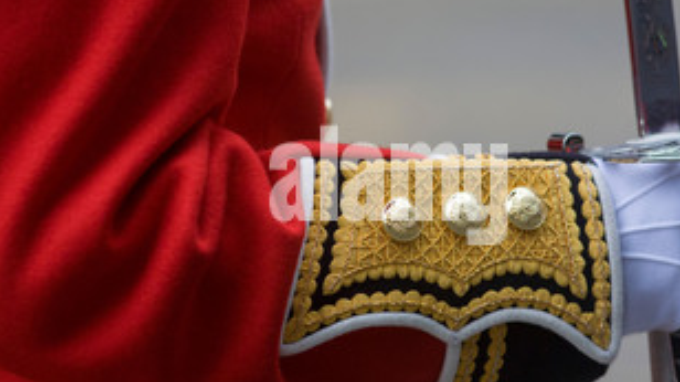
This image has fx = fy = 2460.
I want to know how far the gold embroidered cuff at <455, 259> is from the camera. Answer in feet. Leave out the unit.
=> 4.1
Determine whether the spot at pixel <603, 321> is located at a distance greater than 7 ft from the camera. (yes/no)
=> No.
In the actual world, the gold embroidered cuff at <455, 259> is how far from the spot at pixel <603, 321>? Answer in feet. Leave out the unit.
=> 0.3
Work out how far the spot at pixel <341, 173> is from the camera's viewpoint. Answer in feet. Leave out the unit.
=> 4.1
